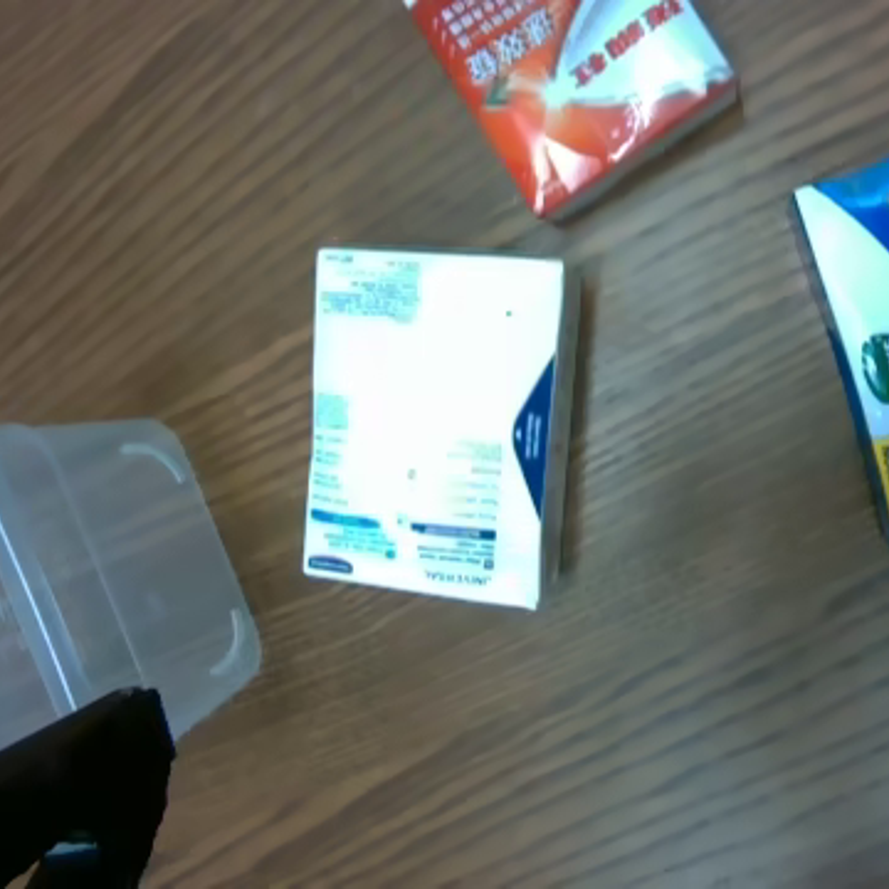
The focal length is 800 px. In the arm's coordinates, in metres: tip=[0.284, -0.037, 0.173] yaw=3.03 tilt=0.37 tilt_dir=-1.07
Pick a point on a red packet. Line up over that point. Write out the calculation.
Red packet: pixel (591, 77)
Spot straight below the gripper: (661, 478)
Offset right in the image ≈ -0.020 m
Offset up in the image ≈ 0.123 m
Image right, in the arm's axes = (cos(yaw), sin(yaw)) = (cos(3.03), sin(3.03)) = (-0.994, 0.111)
Image up, in the arm's axes = (-sin(yaw), cos(yaw)) = (-0.111, -0.994)
Move = offset right * image right + offset up * image up = -0.020 * (-0.994, 0.111) + 0.123 * (-0.111, -0.994) = (0.006, -0.124) m
Target = tip + move = (0.284, -0.037) + (0.006, -0.124) = (0.290, -0.161) m
Distance to move = sqrt(0.006^2 + (-0.124)^2) = 0.124 m
Lined up before moving (within 0.02 m)? 0.124 >= 0.02, so no
